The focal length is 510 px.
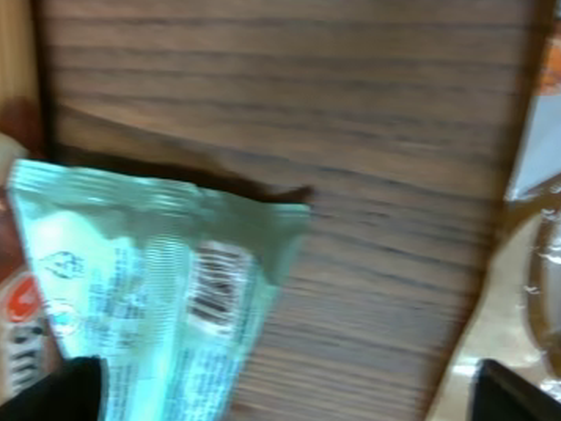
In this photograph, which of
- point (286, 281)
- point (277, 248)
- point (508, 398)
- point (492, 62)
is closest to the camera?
point (508, 398)

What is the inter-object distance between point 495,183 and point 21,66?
0.14 metres

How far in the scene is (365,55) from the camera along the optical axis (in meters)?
0.13

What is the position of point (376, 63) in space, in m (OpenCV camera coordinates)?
(0.026, -0.039, 0.135)

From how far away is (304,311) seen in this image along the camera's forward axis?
179 millimetres

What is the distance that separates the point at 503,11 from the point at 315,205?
7.3 centimetres

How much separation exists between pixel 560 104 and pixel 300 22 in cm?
6.6

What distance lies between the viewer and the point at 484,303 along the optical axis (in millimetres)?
150

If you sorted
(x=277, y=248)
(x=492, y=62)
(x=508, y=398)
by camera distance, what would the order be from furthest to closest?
(x=277, y=248) > (x=492, y=62) > (x=508, y=398)

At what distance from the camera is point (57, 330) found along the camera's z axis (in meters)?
0.16

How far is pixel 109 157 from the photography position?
0.534 feet

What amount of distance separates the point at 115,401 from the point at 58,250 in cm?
5.1

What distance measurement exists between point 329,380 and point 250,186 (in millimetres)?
84

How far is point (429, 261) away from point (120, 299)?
95 millimetres

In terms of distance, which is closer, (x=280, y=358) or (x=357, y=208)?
(x=357, y=208)

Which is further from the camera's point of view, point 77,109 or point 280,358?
point 280,358

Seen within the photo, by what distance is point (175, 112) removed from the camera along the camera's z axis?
151mm

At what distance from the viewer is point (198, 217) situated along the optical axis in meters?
0.15

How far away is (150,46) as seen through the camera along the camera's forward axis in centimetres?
14.3

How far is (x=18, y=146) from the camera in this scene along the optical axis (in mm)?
143

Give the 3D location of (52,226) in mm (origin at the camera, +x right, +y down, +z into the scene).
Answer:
(-65, 5, 146)

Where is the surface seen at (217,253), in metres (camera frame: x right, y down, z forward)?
(-0.018, 0.012, 0.148)

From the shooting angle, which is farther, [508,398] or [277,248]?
[277,248]
